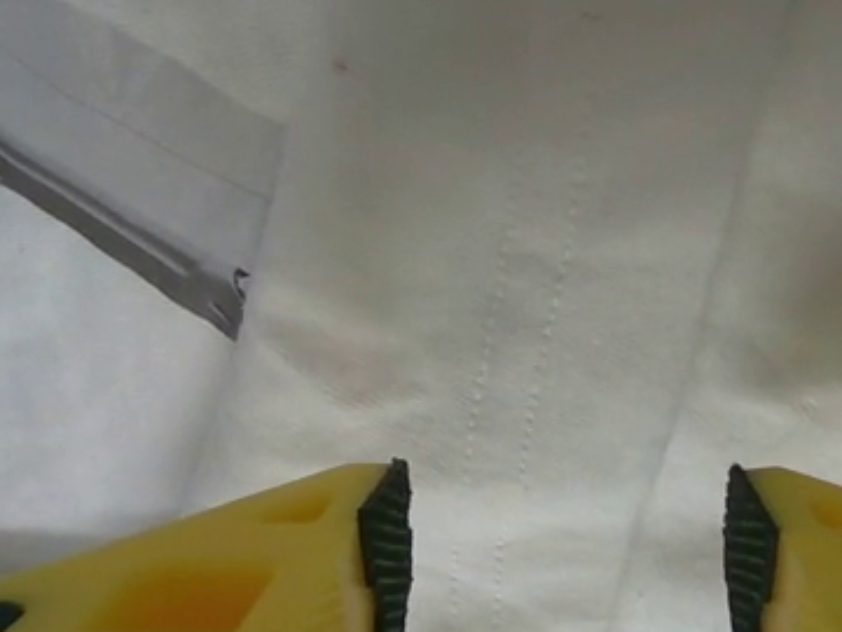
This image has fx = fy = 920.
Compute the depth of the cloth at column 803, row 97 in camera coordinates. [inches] 3.4 inches.
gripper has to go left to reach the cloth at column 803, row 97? No.
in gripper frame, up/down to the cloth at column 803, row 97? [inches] Up by 1.6 inches.
